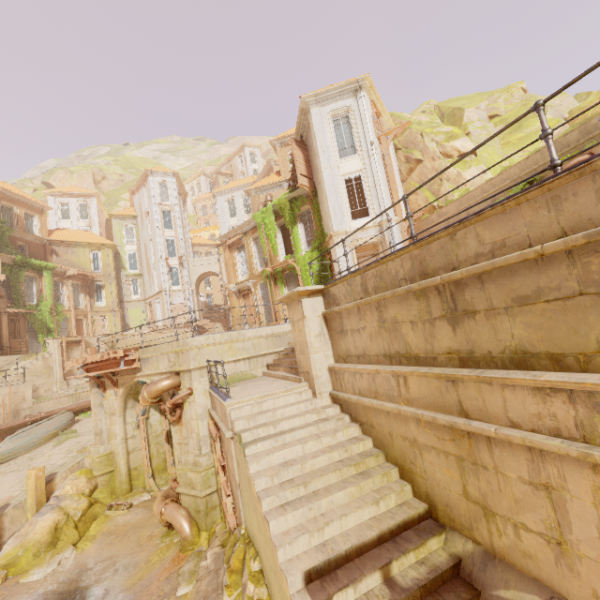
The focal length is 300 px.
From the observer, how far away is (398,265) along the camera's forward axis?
5.50 meters

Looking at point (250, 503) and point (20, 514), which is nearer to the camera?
point (250, 503)

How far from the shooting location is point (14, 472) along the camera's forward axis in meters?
14.2

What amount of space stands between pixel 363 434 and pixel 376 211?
12932mm

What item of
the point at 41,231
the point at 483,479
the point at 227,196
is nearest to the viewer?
the point at 483,479

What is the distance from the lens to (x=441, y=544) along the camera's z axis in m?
4.77

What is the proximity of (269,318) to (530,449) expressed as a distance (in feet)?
68.5

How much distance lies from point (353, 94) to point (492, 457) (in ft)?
63.4

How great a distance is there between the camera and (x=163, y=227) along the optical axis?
3925cm

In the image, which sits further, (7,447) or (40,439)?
(40,439)

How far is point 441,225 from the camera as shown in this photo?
16.0 meters

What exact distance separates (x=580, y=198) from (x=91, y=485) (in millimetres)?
17761

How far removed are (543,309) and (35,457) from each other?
862 inches

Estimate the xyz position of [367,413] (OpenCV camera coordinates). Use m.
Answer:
(1.48, 2.51, 6.62)

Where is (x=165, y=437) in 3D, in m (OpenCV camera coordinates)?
(-6.77, 6.91, 15.10)

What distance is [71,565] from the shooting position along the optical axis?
390 inches

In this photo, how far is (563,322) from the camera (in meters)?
3.30

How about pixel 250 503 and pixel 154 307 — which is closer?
pixel 250 503

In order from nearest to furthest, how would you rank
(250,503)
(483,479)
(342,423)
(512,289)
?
(512,289)
(483,479)
(250,503)
(342,423)

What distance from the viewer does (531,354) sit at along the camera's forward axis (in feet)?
11.9

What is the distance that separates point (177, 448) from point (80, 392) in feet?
54.5

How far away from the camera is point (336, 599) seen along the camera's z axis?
4.01 m

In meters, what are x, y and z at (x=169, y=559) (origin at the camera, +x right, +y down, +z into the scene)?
(-3.97, 7.86, 9.10)
